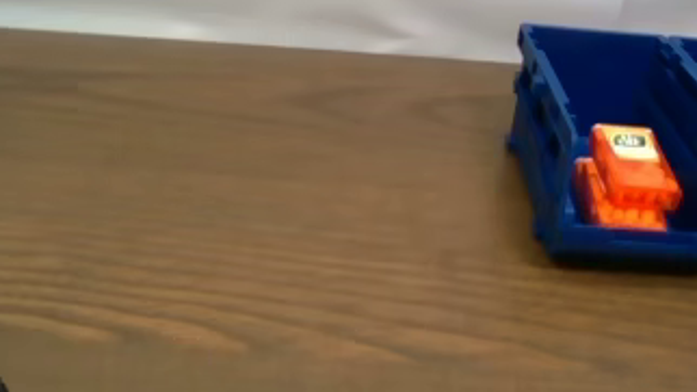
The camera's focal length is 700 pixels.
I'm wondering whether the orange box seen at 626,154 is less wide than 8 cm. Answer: Yes.
